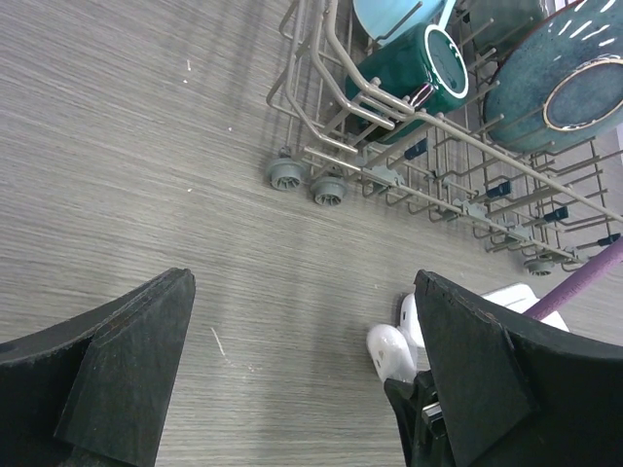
1. Looking down the gripper's axis, how far ahead of the tips is the dark green mug?
0.224 metres.
2. Relative to the hand, does the dark green mug fall on the left or right?
Right.
